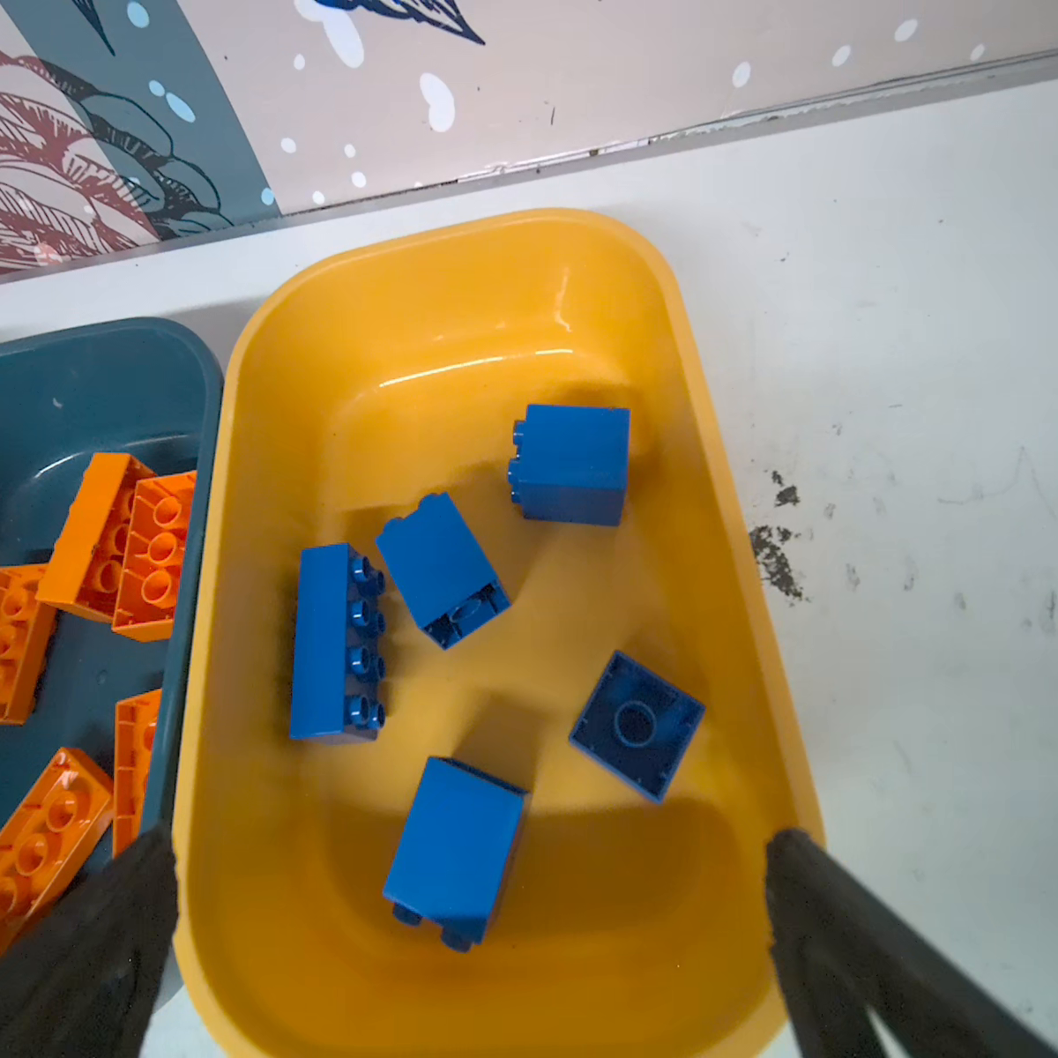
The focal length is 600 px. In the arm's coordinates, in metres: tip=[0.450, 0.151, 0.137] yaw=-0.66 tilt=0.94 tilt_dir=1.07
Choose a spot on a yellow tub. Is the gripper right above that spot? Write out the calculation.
Yellow tub: pixel (395, 358)
Going straight down, the gripper lands at: (544, 841)
Error right in the picture ≈ -0.052 m
Error up in the picture ≈ 0.183 m
Picture right, in the arm's axes = (cos(yaw), sin(yaw)) = (cos(-0.66), sin(-0.66)) = (0.790, -0.613)
Picture up, in the arm's axes = (-sin(yaw), cos(yaw)) = (0.613, 0.790)
Move = error right × picture right + error up × picture up = -0.052 × (0.790, -0.613) + 0.183 × (0.613, 0.790) = (0.071, 0.176) m
New position = tip + move = (0.450, 0.151) + (0.071, 0.176) = (0.521, 0.327) m
Length of the move = √(0.071² + 0.176²) = 0.190 m
Lined up (within 0.02 m)? 0.190 ≥ 0.02, so no
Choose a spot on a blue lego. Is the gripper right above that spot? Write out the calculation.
Blue lego: pixel (465, 813)
Going straight down, the gripper lands at: (544, 841)
Error right in the picture ≈ -0.019 m
Error up in the picture ≈ 0.008 m
Picture right, in the arm's axes = (cos(yaw), sin(yaw)) = (cos(-0.66), sin(-0.66)) = (0.790, -0.613)
Picture up, in the arm's axes = (-sin(yaw), cos(yaw)) = (0.613, 0.790)
Move = error right × picture right + error up × picture up = -0.019 × (0.790, -0.613) + 0.008 × (0.613, 0.790) = (-0.010, 0.018) m
New position = tip + move = (0.450, 0.151) + (-0.010, 0.018) = (0.440, 0.169) m
Length of the move = √((-0.010)² + 0.018²) = 0.021 m
Lined up (within 0.02 m)? 0.021 ≥ 0.02, so no
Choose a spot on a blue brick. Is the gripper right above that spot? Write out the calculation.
Blue brick: pixel (636, 729)
Going straight down, the gripper lands at: (544, 841)
Error right in the picture ≈ 0.033 m
Error up in the picture ≈ 0.031 m
Picture right, in the arm's axes = (cos(yaw), sin(yaw)) = (cos(-0.66), sin(-0.66)) = (0.790, -0.613)
Picture up, in the arm's axes = (-sin(yaw), cos(yaw)) = (0.613, 0.790)
Move = error right × picture right + error up × picture up = 0.033 × (0.790, -0.613) + 0.031 × (0.613, 0.790) = (0.045, 0.004) m
New position = tip + move = (0.450, 0.151) + (0.045, 0.004) = (0.495, 0.155) m
Length of the move = √(0.045² + 0.004²) = 0.045 m
Lined up (within 0.02 m)? 0.045 ≥ 0.02, so no
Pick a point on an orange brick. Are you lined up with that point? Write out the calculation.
Orange brick: pixel (25, 872)
Going straight down, the gripper lands at: (544, 841)
Error right in the picture ≈ -0.188 m
Error up in the picture ≈ -0.008 m
Picture right, in the arm's axes = (cos(yaw), sin(yaw)) = (cos(-0.66), sin(-0.66)) = (0.790, -0.613)
Picture up, in the arm's axes = (-sin(yaw), cos(yaw)) = (0.613, 0.790)
Move = error right × picture right + error up × picture up = -0.188 × (0.790, -0.613) + (-0.008) × (0.613, 0.790) = (-0.153, 0.109) m
New position = tip + move = (0.450, 0.151) + (-0.153, 0.109) = (0.297, 0.260) m
Length of the move = √((-0.153)² + 0.109²) = 0.188 m
Lined up (within 0.02 m)? 0.188 ≥ 0.02, so no
